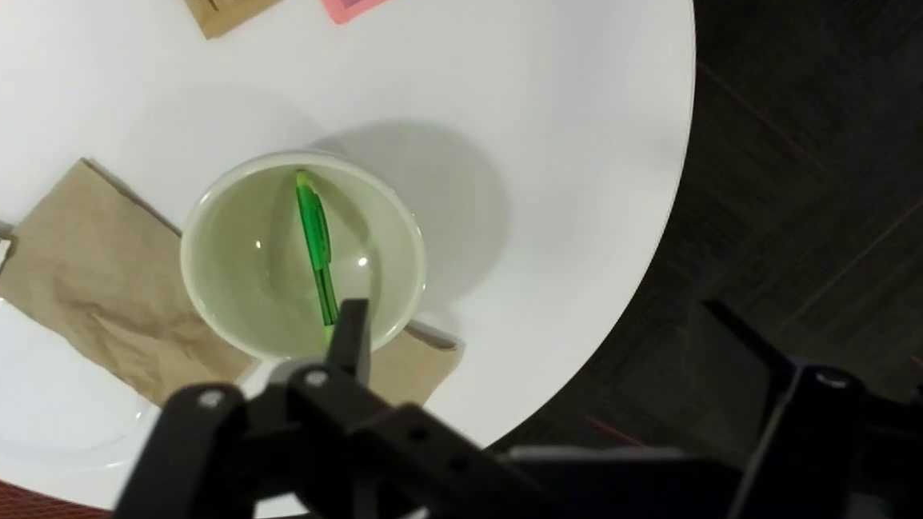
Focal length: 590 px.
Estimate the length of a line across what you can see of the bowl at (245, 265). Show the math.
Actual size ≈ 12.9 cm
Edge pixels: (182, 268), (422, 240)
Apparent size = √((422 - 182)² + (268 - 240)²) = 242 px
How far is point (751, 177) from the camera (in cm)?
131.1
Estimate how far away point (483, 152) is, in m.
0.364
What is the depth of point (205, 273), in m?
0.324
